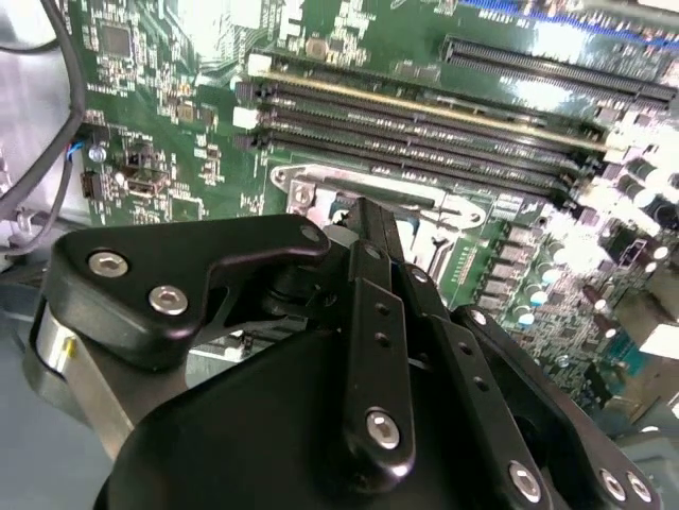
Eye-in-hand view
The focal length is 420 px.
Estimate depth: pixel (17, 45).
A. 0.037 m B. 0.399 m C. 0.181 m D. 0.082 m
C.
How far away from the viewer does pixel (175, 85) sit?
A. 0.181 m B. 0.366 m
A.
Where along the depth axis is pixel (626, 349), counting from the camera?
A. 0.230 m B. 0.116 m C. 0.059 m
A.
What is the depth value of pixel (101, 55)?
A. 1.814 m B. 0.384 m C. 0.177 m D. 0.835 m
C.
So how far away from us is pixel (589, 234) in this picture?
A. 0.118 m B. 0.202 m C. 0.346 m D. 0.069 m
B.
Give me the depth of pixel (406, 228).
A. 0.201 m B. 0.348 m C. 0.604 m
A.
